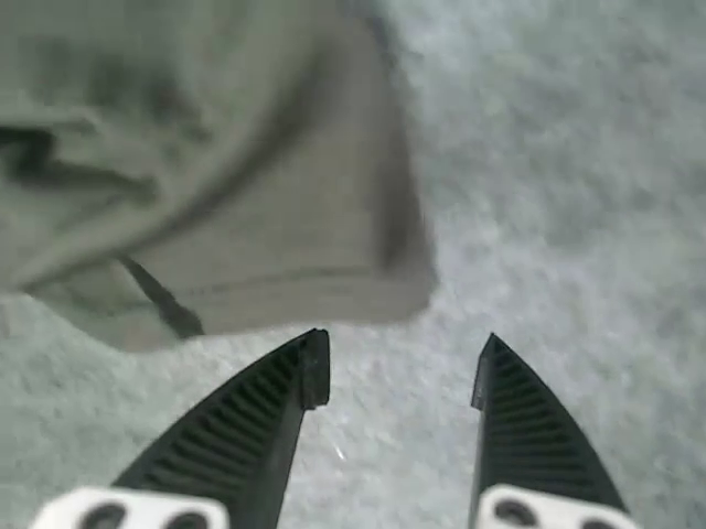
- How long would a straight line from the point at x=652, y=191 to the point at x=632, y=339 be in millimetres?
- 54 millimetres
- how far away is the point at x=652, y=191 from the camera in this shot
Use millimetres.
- 145 millimetres
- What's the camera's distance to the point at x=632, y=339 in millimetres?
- 171 millimetres
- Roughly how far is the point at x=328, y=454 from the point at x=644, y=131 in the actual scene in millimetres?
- 159 millimetres
